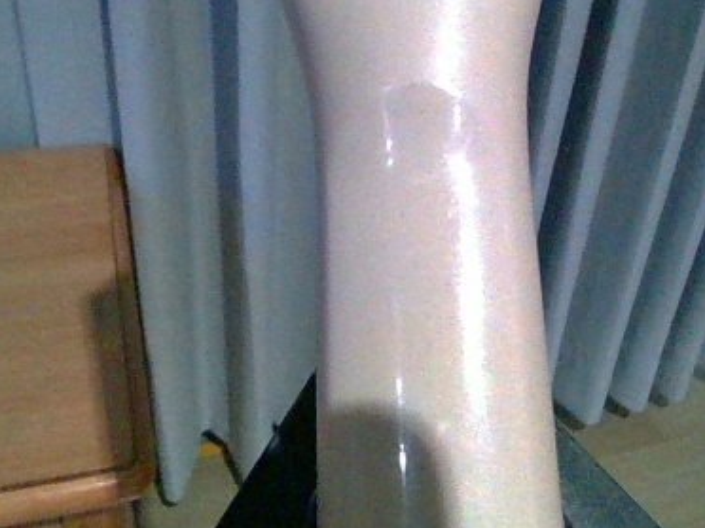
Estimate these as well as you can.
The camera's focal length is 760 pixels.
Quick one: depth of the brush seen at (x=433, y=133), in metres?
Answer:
0.074
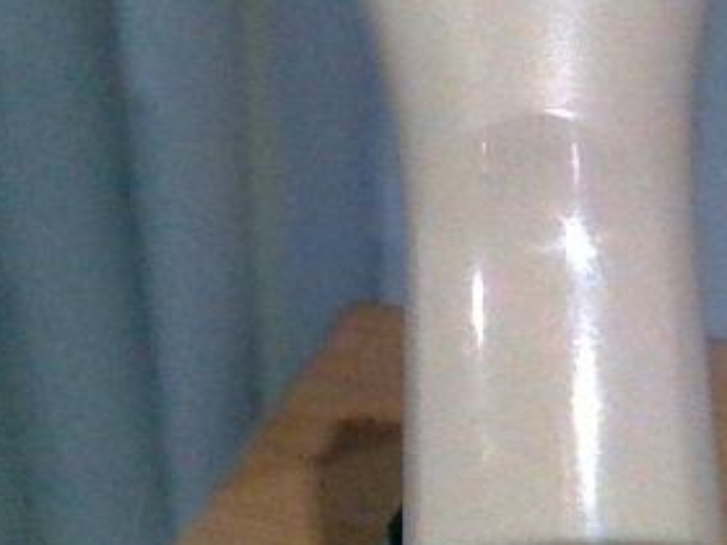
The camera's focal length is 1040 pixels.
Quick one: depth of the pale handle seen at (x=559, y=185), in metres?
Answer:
0.077
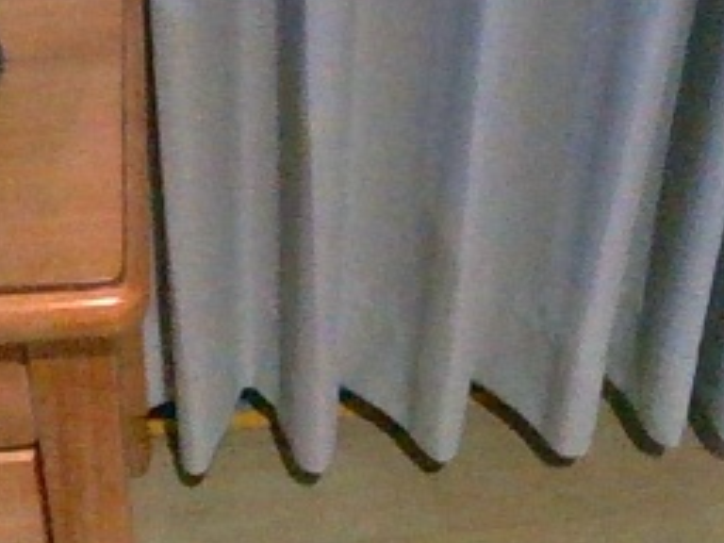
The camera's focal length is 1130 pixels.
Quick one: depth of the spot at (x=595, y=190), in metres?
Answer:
0.974
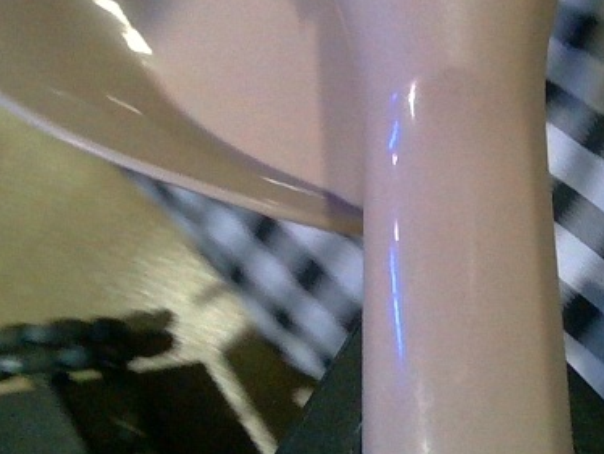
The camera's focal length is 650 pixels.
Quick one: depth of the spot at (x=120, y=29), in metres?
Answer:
0.191
